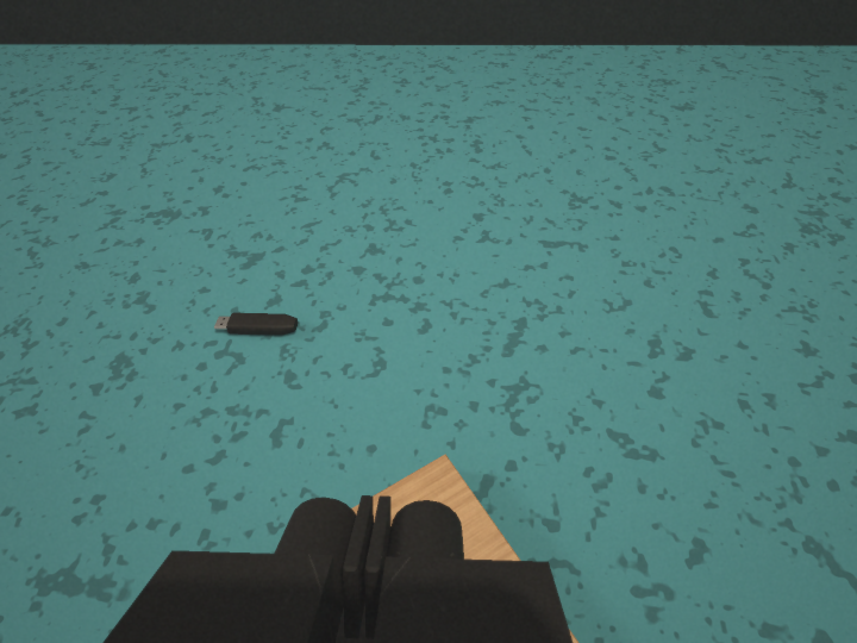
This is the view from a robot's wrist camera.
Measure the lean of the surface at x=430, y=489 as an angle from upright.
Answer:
90°
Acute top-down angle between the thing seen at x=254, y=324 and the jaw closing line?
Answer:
2°
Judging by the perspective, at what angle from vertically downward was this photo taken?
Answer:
43°
